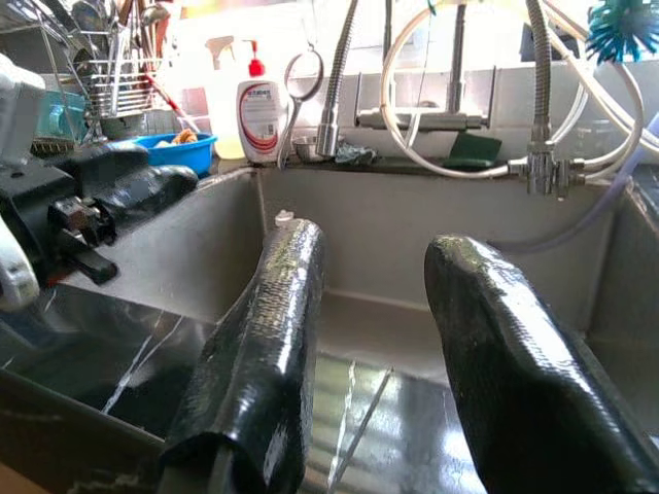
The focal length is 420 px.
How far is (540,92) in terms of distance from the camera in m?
0.389

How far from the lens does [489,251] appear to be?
8.2 centimetres

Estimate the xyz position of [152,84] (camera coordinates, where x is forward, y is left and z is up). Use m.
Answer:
(0.703, 0.303, 0.264)

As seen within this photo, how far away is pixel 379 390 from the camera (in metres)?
0.172

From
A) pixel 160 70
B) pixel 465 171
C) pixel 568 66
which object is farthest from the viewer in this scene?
pixel 160 70

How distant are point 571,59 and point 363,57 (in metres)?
0.324

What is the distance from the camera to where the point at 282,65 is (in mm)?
658

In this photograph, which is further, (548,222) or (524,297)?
(548,222)

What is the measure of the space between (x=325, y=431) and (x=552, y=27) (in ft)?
1.615

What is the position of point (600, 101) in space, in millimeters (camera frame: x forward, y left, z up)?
(440, -289, 147)

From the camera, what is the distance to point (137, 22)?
64.9 centimetres

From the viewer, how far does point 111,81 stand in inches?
25.58

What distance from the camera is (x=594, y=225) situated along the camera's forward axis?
49.1 centimetres

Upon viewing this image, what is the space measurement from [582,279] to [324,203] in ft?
1.219

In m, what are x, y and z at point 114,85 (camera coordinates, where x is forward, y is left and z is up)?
(0.649, 0.340, 0.242)

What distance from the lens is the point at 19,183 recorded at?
0.687 feet

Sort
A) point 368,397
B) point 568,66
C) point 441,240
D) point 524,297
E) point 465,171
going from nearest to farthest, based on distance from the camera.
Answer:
point 524,297, point 441,240, point 368,397, point 568,66, point 465,171

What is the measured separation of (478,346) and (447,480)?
8.8 centimetres

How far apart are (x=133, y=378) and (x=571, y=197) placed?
1.640 feet

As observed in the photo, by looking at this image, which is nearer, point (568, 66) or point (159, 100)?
point (568, 66)

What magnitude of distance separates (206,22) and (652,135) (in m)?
0.664

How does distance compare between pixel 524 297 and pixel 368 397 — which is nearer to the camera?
pixel 524 297

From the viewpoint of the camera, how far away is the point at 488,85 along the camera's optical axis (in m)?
0.530
